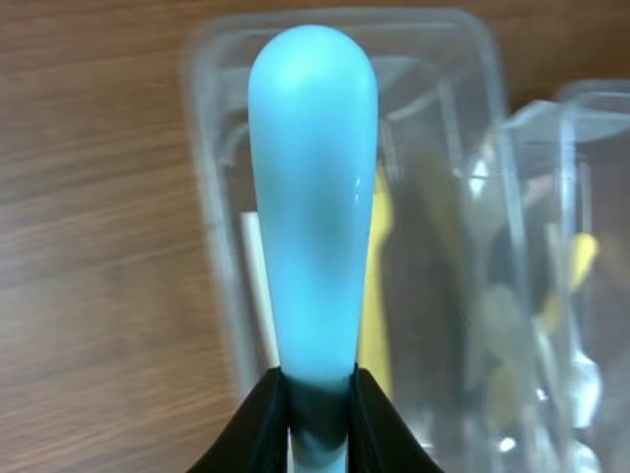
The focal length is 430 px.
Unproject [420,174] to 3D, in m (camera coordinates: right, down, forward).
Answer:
(0.071, -0.042, 0.285)

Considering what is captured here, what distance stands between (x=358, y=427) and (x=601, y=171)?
0.341 m

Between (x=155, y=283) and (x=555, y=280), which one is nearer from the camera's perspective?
(x=155, y=283)

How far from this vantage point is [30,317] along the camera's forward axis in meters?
0.229

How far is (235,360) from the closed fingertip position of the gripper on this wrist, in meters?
0.173

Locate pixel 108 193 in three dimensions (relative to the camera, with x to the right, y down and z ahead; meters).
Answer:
(-0.115, -0.024, 0.238)

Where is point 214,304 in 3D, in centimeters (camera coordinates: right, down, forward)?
(-5.9, 4.0, 25.3)

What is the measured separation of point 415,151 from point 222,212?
13.2cm

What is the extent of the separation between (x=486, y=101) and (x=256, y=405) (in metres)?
0.176

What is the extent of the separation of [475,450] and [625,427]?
14.0cm

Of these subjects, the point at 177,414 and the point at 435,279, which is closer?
the point at 177,414

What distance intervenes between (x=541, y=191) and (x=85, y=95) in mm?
304

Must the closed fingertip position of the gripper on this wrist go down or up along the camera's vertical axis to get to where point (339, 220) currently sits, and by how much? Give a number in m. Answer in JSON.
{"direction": "up", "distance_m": 0.037}

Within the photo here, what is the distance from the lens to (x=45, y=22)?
229 mm

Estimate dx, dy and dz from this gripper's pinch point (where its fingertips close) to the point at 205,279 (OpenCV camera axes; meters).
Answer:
(-0.065, -0.009, 0.157)

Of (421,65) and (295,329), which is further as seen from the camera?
(421,65)

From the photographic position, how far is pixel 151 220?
244 mm

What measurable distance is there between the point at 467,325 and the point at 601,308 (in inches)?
4.81

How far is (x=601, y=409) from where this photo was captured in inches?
12.95

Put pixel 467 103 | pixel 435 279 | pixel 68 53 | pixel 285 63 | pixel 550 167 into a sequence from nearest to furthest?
1. pixel 285 63
2. pixel 467 103
3. pixel 68 53
4. pixel 435 279
5. pixel 550 167

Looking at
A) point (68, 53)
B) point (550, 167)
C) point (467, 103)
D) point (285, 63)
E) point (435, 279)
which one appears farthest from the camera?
point (550, 167)

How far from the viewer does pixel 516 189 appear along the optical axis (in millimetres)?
303

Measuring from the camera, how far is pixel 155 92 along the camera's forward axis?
0.799ft

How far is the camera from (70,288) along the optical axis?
23.4 centimetres

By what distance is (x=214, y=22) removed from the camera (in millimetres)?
251

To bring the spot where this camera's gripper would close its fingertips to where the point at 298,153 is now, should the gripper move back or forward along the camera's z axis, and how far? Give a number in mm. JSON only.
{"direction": "back", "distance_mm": 32}

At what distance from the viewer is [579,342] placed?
0.322 meters
